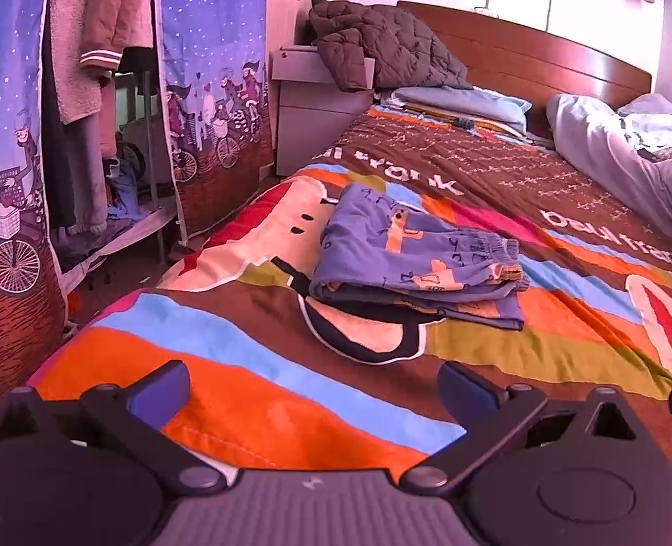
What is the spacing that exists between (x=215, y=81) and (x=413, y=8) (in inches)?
50.60

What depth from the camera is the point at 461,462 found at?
0.213ft

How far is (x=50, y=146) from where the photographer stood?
0.54m

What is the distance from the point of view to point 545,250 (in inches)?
20.23

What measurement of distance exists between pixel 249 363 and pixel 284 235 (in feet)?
0.61

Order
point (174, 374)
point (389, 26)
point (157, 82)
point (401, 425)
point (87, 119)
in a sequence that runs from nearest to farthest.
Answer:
point (174, 374)
point (401, 425)
point (87, 119)
point (157, 82)
point (389, 26)

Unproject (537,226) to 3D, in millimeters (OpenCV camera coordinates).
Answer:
(330, -75, 577)

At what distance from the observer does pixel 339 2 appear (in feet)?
4.90

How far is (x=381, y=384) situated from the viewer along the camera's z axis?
0.829 feet

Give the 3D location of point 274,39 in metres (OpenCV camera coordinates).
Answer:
(-0.244, -0.972, 1.398)

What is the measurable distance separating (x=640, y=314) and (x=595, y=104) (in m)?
1.43

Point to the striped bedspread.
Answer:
(256, 368)

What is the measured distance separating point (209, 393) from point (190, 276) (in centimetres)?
16.3

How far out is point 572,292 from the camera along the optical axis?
0.42 metres

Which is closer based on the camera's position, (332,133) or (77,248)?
(77,248)

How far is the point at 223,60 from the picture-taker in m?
0.95

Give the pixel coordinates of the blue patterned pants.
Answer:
[414,258]

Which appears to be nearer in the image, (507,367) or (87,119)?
(507,367)

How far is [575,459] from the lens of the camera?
6.1cm
